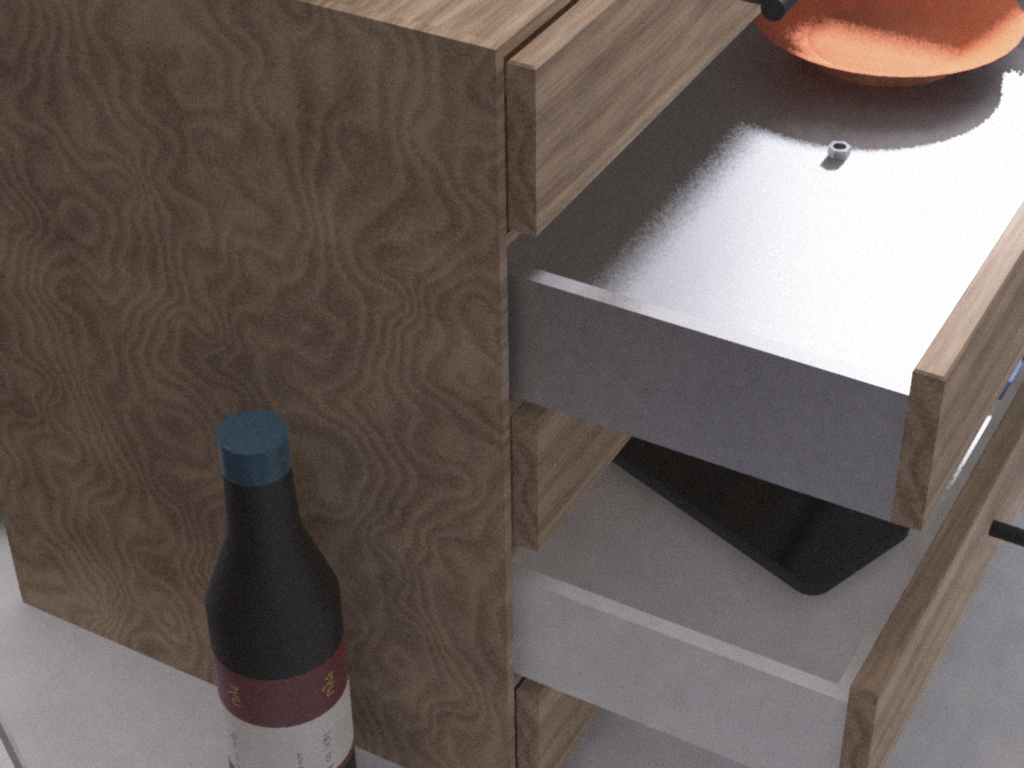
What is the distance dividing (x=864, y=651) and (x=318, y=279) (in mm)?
277

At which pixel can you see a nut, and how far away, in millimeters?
[839, 150], 910 millimeters

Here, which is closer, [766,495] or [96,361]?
[96,361]

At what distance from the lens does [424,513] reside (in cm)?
82.5

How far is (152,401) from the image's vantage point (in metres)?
0.879

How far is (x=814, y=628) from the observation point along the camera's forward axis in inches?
34.93

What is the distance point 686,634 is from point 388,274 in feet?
0.660

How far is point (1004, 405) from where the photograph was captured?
92.8cm

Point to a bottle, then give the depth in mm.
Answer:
(275, 613), 812 mm

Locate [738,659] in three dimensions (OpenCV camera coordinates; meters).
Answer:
(0.095, 0.116, 0.793)

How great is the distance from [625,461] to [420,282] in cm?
25.9

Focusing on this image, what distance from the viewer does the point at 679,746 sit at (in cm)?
94.8

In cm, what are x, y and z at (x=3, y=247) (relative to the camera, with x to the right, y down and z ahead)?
(-23.5, -6.3, 87.1)

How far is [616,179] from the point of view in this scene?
35.49 inches

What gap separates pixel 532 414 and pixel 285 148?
14.7 cm

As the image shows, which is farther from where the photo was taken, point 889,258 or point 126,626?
point 126,626

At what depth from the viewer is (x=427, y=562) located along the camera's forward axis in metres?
0.842

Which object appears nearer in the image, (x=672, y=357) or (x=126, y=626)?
(x=672, y=357)

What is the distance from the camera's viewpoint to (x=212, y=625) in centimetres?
82.8
